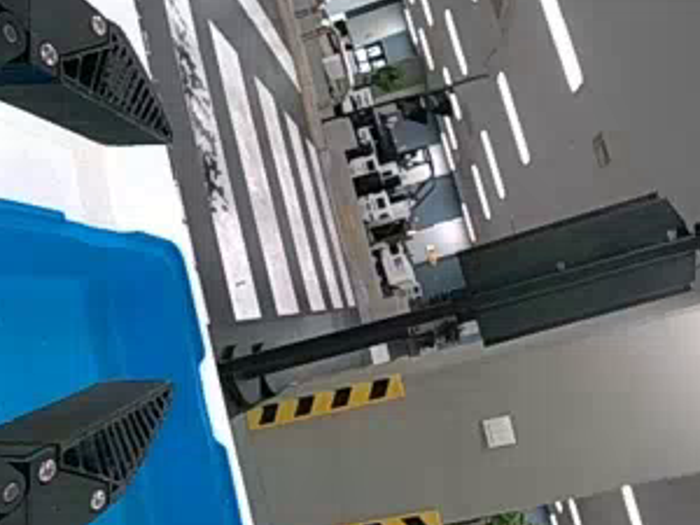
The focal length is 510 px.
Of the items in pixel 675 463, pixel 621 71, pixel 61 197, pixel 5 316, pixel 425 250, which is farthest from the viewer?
pixel 425 250

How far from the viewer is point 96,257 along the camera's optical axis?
42.6 cm

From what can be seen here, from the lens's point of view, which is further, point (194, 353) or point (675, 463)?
point (675, 463)

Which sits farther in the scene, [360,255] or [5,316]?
[360,255]

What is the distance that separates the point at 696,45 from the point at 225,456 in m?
3.197

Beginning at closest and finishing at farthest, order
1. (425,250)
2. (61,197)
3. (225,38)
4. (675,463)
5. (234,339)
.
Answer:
1. (61,197)
2. (675,463)
3. (234,339)
4. (225,38)
5. (425,250)

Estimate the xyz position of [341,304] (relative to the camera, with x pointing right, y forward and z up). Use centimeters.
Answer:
(-9.6, 583.3, -48.2)

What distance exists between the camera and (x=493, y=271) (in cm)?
170.5

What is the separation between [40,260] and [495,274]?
1.504 metres

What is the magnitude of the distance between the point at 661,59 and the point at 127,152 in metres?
3.384

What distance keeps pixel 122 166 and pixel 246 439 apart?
6.982 ft

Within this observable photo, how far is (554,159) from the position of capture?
547.3cm

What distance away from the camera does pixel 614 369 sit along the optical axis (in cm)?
224.1

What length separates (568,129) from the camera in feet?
15.832

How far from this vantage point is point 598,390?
224.8 cm

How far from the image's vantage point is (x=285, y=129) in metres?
5.282

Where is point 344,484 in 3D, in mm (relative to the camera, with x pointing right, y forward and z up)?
(-29, 2419, -1060)

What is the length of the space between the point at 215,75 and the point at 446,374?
2.511 meters

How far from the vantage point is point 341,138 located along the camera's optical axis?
7.338m

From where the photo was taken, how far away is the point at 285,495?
8.083 ft

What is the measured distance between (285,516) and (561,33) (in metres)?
4.189

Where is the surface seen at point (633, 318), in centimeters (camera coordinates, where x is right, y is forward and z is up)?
(129.5, 230.9, -25.6)
